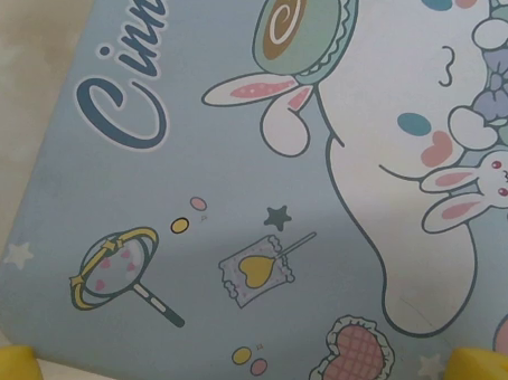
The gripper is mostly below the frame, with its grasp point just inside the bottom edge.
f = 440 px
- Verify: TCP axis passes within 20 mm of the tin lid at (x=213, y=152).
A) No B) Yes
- A) No
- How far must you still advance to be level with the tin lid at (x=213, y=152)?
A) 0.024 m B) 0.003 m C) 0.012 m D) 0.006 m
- A) 0.024 m
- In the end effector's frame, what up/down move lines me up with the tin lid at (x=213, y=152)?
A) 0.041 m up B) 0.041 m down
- A) 0.041 m up
